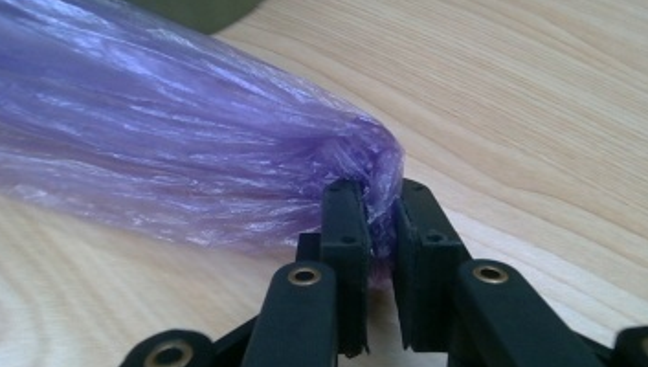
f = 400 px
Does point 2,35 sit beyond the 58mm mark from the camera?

yes

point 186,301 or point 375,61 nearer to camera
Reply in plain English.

Going with point 186,301.

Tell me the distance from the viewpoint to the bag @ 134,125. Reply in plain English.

Approximately 122mm.

